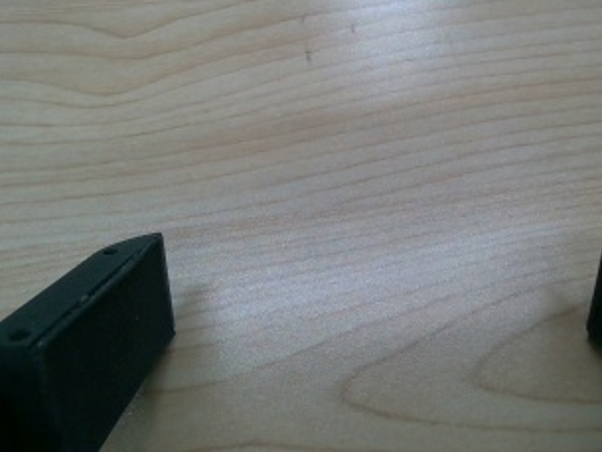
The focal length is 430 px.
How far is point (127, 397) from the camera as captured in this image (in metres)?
0.074

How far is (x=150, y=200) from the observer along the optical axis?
0.116m

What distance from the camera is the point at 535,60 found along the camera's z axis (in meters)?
0.127

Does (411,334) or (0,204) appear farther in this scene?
(0,204)

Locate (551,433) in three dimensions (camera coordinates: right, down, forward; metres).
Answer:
(0.051, 0.043, 0.083)

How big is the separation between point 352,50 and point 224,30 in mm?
43

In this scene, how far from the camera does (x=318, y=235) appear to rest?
107 mm

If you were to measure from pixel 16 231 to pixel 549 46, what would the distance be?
16.3cm

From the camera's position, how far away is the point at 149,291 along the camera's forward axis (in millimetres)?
80

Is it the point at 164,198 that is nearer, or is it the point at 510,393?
the point at 510,393

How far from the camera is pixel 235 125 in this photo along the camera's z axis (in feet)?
0.410

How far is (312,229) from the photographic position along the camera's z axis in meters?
0.108

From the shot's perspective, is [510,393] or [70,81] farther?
[70,81]

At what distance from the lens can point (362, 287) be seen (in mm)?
100

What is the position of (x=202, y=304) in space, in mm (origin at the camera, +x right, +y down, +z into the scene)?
(-23, 18, 102)

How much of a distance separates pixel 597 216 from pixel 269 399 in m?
0.092

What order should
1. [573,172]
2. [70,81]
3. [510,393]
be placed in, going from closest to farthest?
[510,393] < [573,172] < [70,81]

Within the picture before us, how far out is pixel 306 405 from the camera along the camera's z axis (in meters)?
0.090

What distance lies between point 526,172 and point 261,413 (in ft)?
0.293

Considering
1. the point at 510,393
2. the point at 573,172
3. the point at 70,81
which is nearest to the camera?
the point at 510,393

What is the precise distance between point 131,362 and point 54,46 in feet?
0.391

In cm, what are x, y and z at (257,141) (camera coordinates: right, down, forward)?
(-1.2, -2.4, 12.2)

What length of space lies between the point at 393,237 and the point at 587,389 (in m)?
0.053
